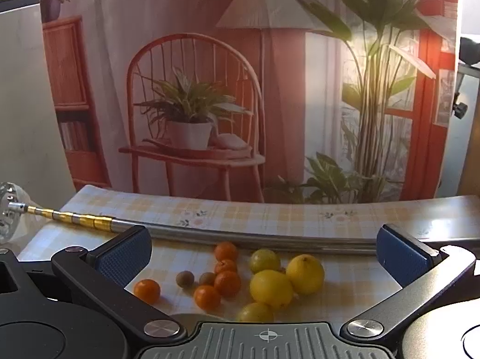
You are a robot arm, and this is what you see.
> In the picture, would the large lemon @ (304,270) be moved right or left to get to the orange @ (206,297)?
left
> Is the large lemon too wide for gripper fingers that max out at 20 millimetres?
Yep
